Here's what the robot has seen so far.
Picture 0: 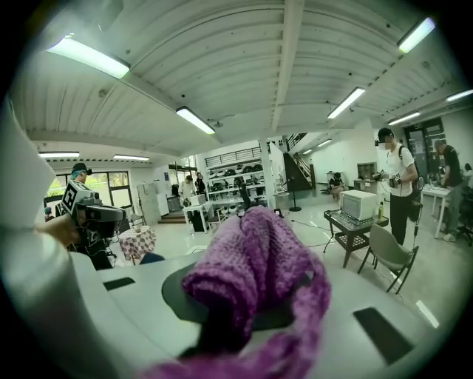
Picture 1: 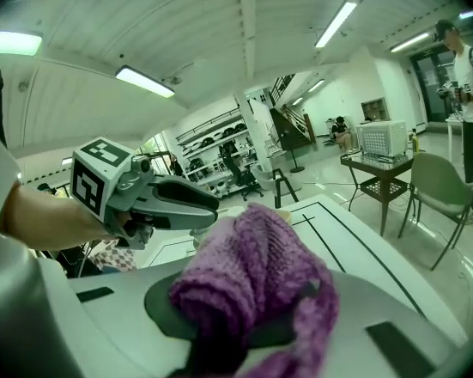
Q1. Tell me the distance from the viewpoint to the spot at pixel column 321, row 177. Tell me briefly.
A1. It's roughly 2.49 m from the lens.

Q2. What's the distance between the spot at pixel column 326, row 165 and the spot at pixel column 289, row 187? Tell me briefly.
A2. Somewhere around 2.35 m.

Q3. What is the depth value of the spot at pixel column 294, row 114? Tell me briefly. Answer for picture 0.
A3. Around 2.71 m.

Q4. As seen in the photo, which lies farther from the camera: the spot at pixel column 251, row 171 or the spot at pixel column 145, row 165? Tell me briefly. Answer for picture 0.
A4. The spot at pixel column 145, row 165 sits farther back.

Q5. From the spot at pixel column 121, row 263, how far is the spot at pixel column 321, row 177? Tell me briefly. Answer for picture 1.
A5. Around 3.78 m.

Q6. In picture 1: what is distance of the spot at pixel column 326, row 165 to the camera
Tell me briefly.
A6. It's roughly 2.92 m from the lens.

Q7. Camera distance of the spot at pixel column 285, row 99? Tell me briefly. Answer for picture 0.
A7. That's 2.04 m.

